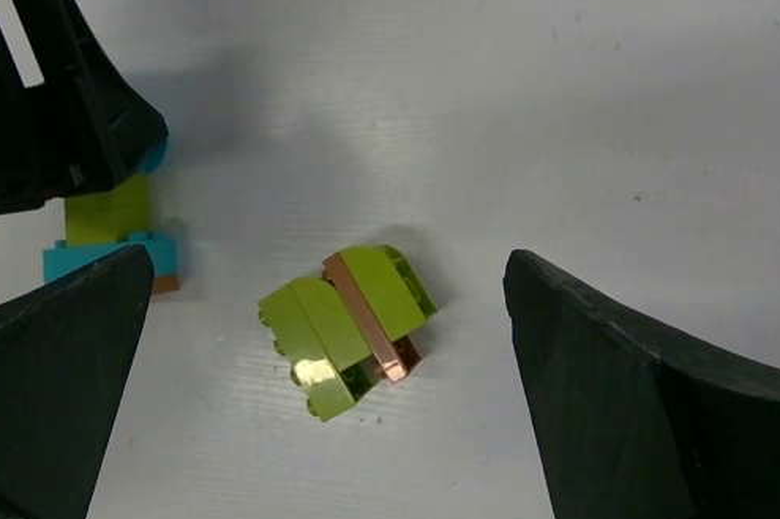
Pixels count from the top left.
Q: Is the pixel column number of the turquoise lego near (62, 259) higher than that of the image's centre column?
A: no
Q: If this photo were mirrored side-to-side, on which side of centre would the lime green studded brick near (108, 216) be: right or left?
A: right
